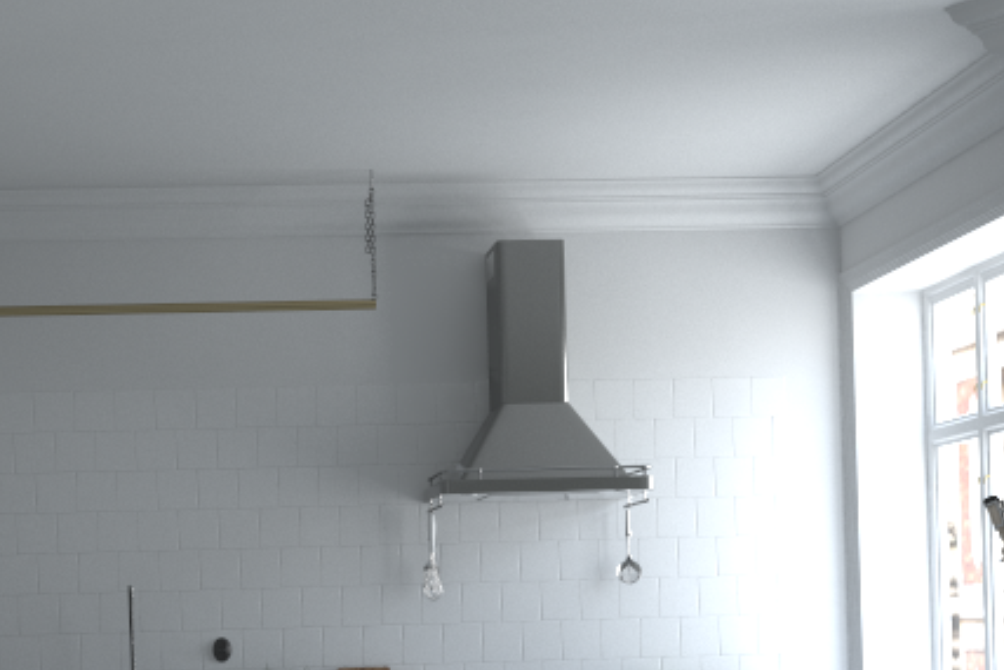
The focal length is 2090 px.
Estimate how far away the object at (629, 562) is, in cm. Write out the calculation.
Opposite edges: (632, 499), (629, 584)
Actual size ≈ 35.4 cm
Apparent size = √((632 − 629)² + (584 − 499)²) = 85 px
Depth = focal length × actual size ÷ apparent size = 2090 × 35.4 ÷ 85 = 870.4 cm
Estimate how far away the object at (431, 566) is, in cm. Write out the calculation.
Opposite edges: (432, 504), (432, 599)
Actual size ≈ 39.3 cm
Apparent size = 599 − 504 = 95 px
Depth = focal length × actual size ÷ apparent size = 2090 × 39.3 ÷ 95 = 864.6 cm
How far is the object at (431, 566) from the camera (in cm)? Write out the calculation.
Opposite edges: (432, 506), (432, 599)
Actual size ≈ 38.4 cm
Apparent size = 599 − 506 = 93 px
Depth = focal length × actual size ÷ apparent size = 2090 × 38.4 ÷ 93 = 863.0 cm
